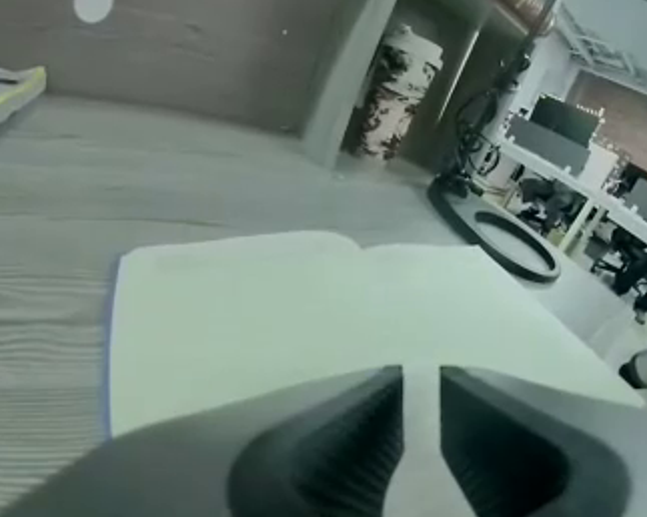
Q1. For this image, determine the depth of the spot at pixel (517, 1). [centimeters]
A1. about 23.8 centimeters

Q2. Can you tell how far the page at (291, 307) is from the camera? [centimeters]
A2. about 16.8 centimeters

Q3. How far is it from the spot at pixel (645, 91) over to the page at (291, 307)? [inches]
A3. about 226.2 inches

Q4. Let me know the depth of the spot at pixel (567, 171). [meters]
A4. about 1.751 meters

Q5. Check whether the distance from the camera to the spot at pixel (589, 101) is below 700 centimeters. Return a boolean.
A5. true

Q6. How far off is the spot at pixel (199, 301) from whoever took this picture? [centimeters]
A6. about 15.5 centimeters

